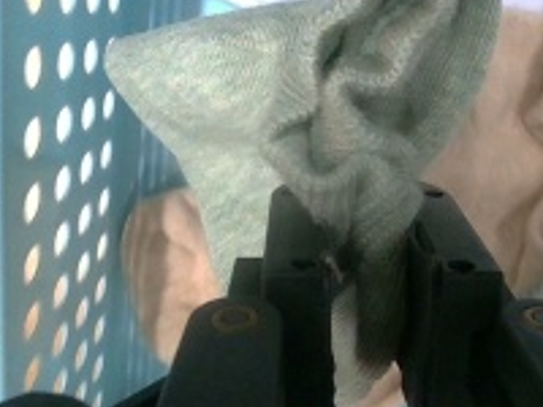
If you measured from the camera, how much farther would the blue perforated basket @ (50, 147) be than point (261, 47)? about 0.049 meters
how far between point (261, 47) and the blue perforated basket @ (50, 147) about 0.070 meters
Of point (316, 259) and point (128, 259), which lies nearer to the camera? point (316, 259)
Give an estimate of the distance between point (465, 267) and point (39, 367). about 0.118 meters
Of point (487, 14) and point (39, 367), which is a longer way from the camera? point (39, 367)
What's the range from the camera to point (465, 267)? about 0.079 meters
